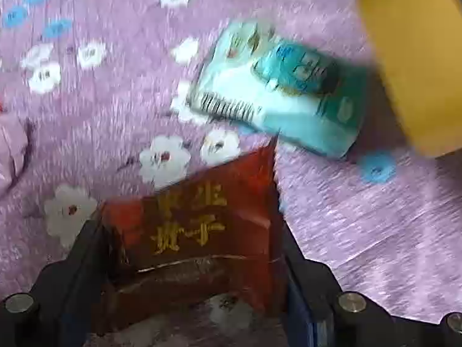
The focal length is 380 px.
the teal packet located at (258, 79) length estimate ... 2.9 inches
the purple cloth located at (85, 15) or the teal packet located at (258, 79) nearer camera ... the teal packet
